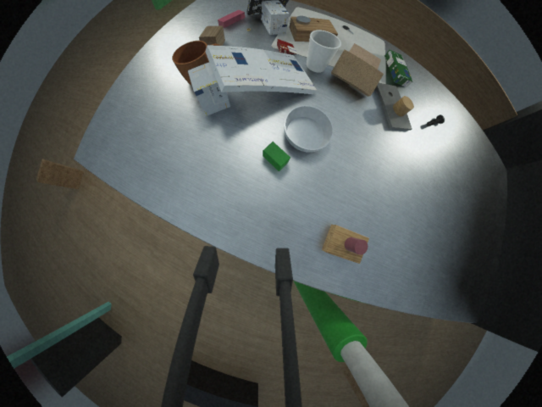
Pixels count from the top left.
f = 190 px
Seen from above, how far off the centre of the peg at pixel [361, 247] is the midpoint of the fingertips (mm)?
around 180mm
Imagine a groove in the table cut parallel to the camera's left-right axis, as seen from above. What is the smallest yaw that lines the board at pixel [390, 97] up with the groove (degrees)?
around 83°
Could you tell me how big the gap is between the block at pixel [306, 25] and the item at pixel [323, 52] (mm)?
around 74mm
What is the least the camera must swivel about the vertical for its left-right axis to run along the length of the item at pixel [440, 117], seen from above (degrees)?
around 25°
